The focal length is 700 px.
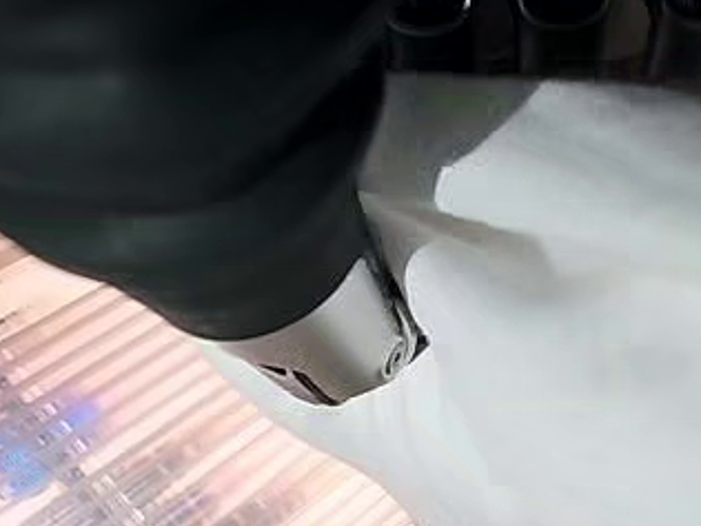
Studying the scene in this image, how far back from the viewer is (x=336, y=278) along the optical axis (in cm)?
8.8

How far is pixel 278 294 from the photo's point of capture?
8.6 centimetres

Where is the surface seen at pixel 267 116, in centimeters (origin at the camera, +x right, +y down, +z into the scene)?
(-0.7, -1.3, 6.5)

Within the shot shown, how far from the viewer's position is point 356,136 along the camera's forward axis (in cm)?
7.8

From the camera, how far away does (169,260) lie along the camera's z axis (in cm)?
7.8

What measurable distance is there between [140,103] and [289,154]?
0.02m

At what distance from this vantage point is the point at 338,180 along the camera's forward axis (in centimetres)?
7.9

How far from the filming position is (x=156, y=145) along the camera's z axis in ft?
0.20

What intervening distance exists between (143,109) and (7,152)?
0.01m

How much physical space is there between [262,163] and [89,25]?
0.02 metres

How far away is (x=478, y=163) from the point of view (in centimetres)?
8.9

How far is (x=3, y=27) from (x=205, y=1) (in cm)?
1.4

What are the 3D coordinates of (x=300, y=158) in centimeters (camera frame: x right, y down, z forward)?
(-0.5, -1.0, 7.4)

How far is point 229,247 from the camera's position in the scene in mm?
77

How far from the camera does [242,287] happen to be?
0.272 feet

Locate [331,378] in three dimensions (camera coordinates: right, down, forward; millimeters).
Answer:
(-3, 18, 108)
